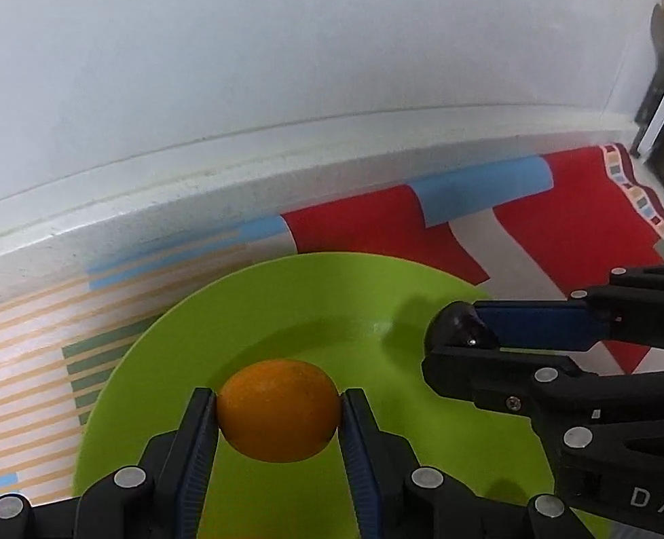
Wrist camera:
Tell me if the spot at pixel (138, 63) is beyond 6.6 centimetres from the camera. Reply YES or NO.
YES
